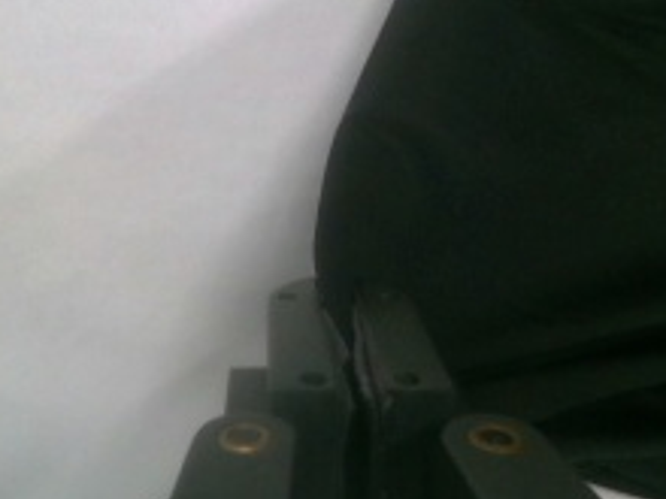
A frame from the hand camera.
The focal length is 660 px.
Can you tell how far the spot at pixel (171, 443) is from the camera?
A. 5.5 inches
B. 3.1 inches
A. 5.5 inches
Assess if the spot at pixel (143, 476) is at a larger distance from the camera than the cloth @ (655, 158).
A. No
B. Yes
A. No
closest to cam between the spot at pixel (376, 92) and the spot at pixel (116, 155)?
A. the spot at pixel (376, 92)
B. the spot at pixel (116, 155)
B. the spot at pixel (116, 155)
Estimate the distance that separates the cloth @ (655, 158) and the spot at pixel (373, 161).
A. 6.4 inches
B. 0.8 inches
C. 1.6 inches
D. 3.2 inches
D. 3.2 inches
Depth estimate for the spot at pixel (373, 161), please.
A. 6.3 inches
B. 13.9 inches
A. 6.3 inches
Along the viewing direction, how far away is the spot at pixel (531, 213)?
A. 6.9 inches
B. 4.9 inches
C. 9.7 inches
A. 6.9 inches
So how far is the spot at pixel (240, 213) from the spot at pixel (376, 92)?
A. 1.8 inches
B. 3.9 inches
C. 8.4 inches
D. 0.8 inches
A. 1.8 inches
